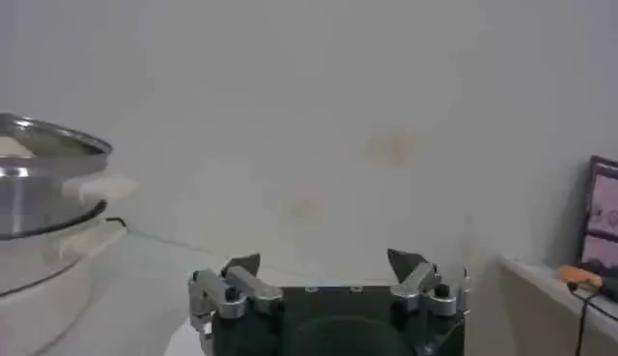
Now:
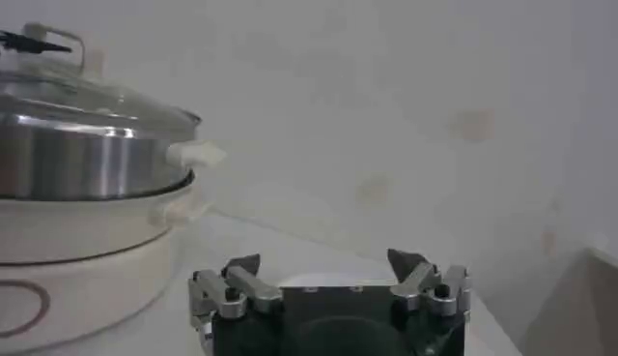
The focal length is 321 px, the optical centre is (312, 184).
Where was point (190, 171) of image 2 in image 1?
[101, 202]
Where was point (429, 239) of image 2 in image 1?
[359, 255]
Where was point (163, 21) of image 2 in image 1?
[88, 42]
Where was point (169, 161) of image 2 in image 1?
[65, 197]
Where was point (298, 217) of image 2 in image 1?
[233, 238]
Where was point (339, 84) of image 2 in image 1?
[268, 108]
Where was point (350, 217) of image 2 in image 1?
[283, 236]
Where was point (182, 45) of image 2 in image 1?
[109, 67]
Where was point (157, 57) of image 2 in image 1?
[82, 78]
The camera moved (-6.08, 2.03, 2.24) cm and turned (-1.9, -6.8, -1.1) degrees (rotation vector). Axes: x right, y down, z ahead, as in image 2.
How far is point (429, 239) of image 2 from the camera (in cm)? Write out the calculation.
In image 1: (359, 255)
Lens distortion: small
With the camera's turn undone = (359, 255) rotated by (1.9, 6.8, 1.1) degrees = (397, 247)
Disparity in x = 397 - 429 = -32 px
Pixels from centre = 397 - 312 = 85 px
Depth = (focal length * move right - pixels from centre * move ahead) / disparity = (321 * (-6.08) - 85 * 2.24) / (-32) = (-1951.68 - 190.4) / (-32) = -2142.08 / (-32) = 66.9 cm
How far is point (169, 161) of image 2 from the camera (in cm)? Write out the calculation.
In image 1: (65, 197)
Lens distortion: small
With the camera's turn undone = (65, 197) rotated by (1.9, 6.8, 1.1) degrees = (121, 182)
Disparity in x = 121 - 169 = -48 px
Pixels from centre = 121 - 312 = -191 px
Depth = (focal length * move right - pixels from centre * move ahead) / disparity = (321 * (-6.08) - (-191) * 2.24) / (-48) = (-1951.68 - (-427.84)) / (-48) = -1523.84 / (-48) = 31.7 cm
